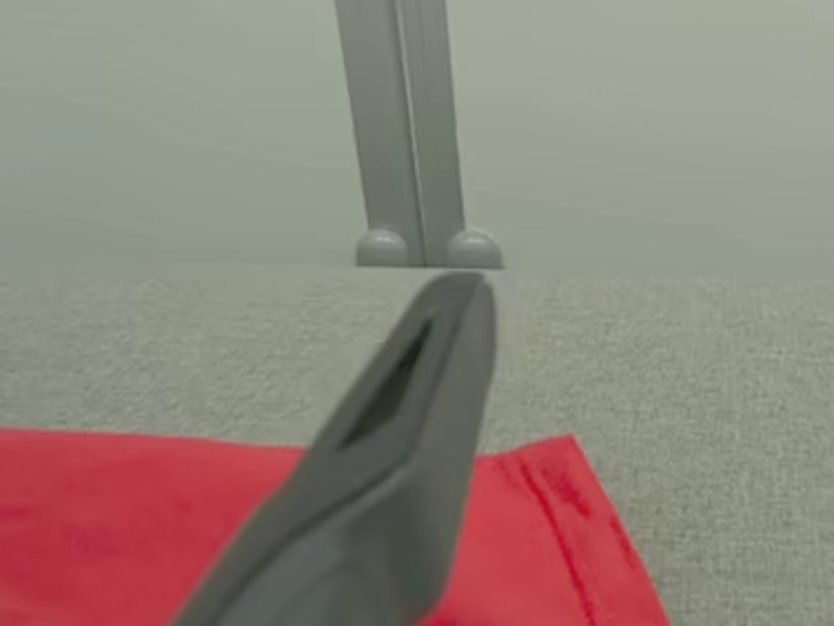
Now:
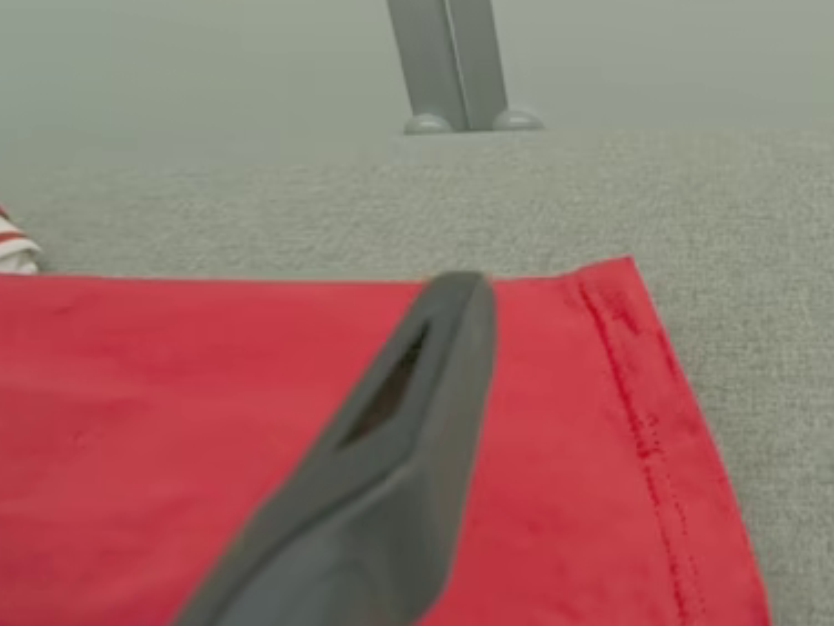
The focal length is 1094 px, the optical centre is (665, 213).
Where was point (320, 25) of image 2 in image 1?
[282, 134]
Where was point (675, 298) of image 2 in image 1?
[617, 475]
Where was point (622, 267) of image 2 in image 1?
[565, 446]
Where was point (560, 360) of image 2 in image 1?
[496, 549]
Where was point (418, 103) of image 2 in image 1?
[374, 220]
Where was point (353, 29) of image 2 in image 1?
[315, 141]
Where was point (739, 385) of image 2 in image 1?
[676, 577]
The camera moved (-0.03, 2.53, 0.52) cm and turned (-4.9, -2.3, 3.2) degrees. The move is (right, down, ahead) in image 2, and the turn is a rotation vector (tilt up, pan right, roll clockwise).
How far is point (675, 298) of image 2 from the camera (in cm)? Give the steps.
In image 1: (617, 475)
Lens distortion: small
Corrected for the turn = (617, 475) rotated by (4.9, 2.3, -3.2) degrees = (673, 379)
Parallax in y = 379 - 298 = 81 px
Pixels from centre = 379 - 213 = 166 px
Depth = (focal length * move down - pixels from centre * move ahead) / parallax = (1094 * 2.53 - 166 * 0.52) / 81 = (2767.82 - 86.32) / 81 = 2681.5 / 81 = 33.1 cm
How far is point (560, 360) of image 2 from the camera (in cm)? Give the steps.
In image 1: (496, 549)
Lens distortion: small
Corrected for the turn = (496, 549) rotated by (4.9, 2.3, -3.2) degrees = (560, 455)
Parallax in y = 455 - 360 = 95 px
Pixels from centre = 455 - 213 = 242 px
Depth = (focal length * move down - pixels from centre * move ahead) / parallax = (1094 * 2.53 - 242 * 0.52) / 95 = (2767.82 - 125.84) / 95 = 2641.98 / 95 = 27.8 cm
